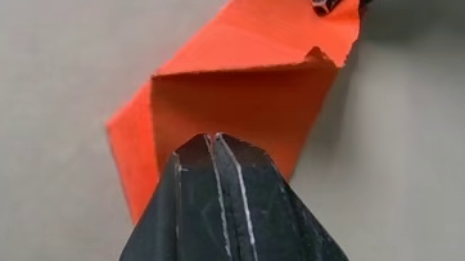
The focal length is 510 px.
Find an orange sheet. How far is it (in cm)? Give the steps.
Location: (252, 79)
Edges: (189, 41), (298, 153)
Apparent span = sqrt((298 - 189)**2 + (153 - 41)**2) = 156 px
True span ~ 3.9 cm
Depth = focal length * true span / apparent span = 510 * 3.9 / 156 = 12.8 cm
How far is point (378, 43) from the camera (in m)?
0.17
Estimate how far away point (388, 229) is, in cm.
12.8
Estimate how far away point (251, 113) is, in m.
0.12
